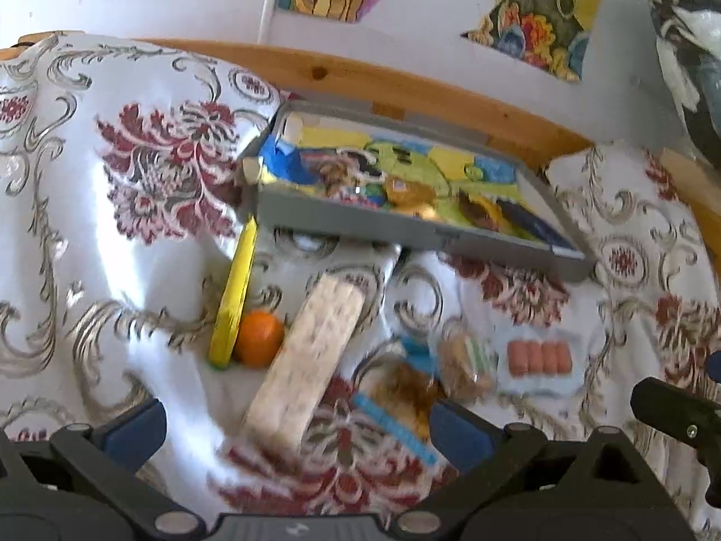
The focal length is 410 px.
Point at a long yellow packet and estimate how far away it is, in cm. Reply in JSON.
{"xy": [234, 300], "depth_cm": 24.7}
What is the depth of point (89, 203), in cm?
26.0
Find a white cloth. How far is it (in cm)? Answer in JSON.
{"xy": [17, 261], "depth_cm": 24.3}
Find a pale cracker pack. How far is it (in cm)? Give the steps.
Location: (312, 350)
Edge pixels: (278, 353), (331, 377)
Size in pixels = √((331 − 278)² + (377 − 353)²) = 58 px
Real size ≈ 3.5 cm
Distance = focal length × real size ÷ size in pixels = 410 × 3.5 ÷ 58 = 24.7 cm
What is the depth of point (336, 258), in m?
0.367
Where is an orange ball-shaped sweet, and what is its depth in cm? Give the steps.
Location: (259, 337)
Edge pixels: (252, 368), (267, 308)
Size in pixels = √((267 − 252)² + (368 − 308)²) = 62 px
Real size ≈ 4.1 cm
Distance = focal length × real size ÷ size in pixels = 410 × 4.1 ÷ 62 = 27.1 cm
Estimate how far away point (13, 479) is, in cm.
6.1
